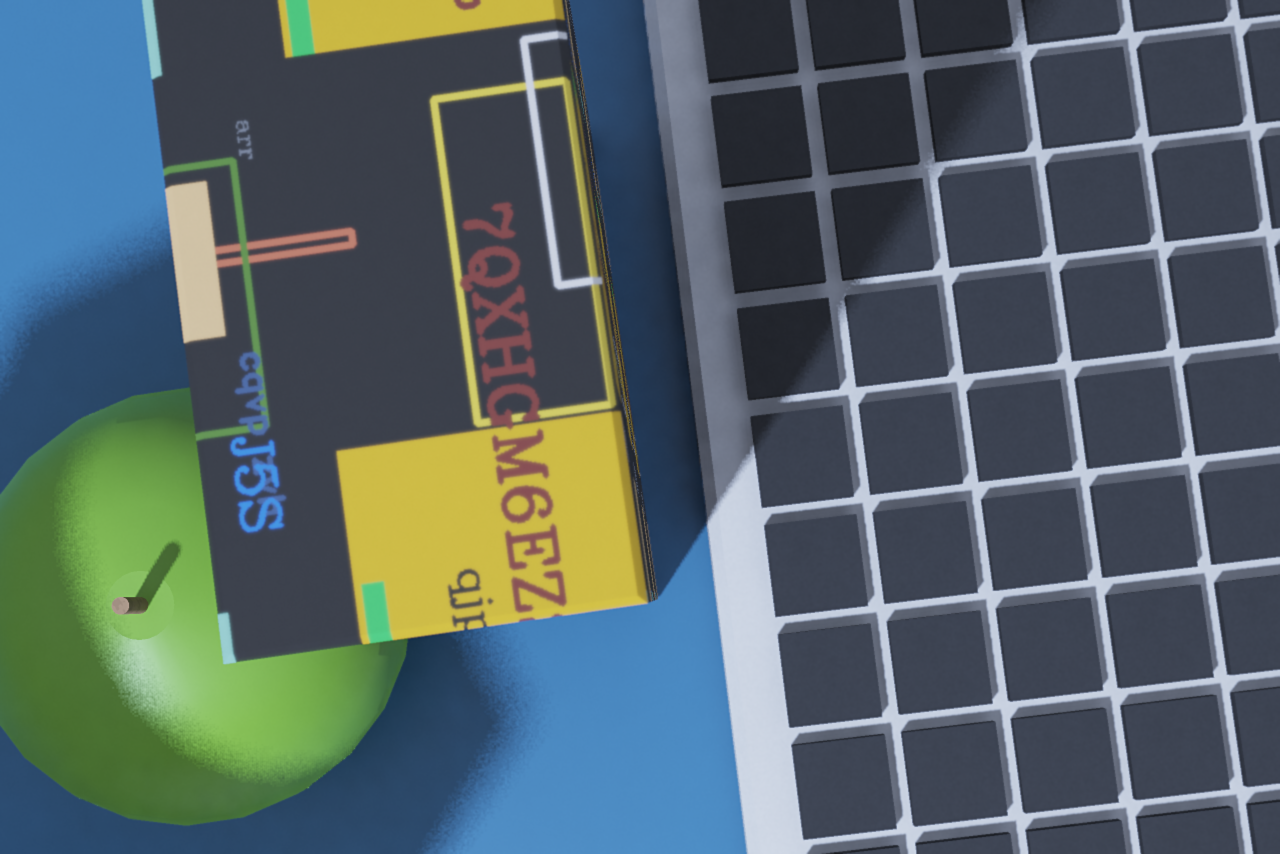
how far away is the box near (395,318) from the camera in this shot
Tell me briefly.
Approximately 6.9 inches.

What's the camera's distance to the surface at (1125,801)? Tell me briefly.
Maybe 13.0 inches.

What distance separates the surface at (1115,181) from the box near (395,318)? Tell me briefly.
About 7.7 inches, straight-line.

Not the pixel distance, the real one: how far is the surface at (705,301) from the surface at (1125,801)? Tell me briefly.
Around 4.4 inches.

Could you estimate how far the surface at (705,301) is from the camera? Tell me briefly.
It's about 13.3 inches away.

Looking at this photo, what's the depth of the surface at (1167,770)? Tell me briefly.
It's 12.9 inches away.

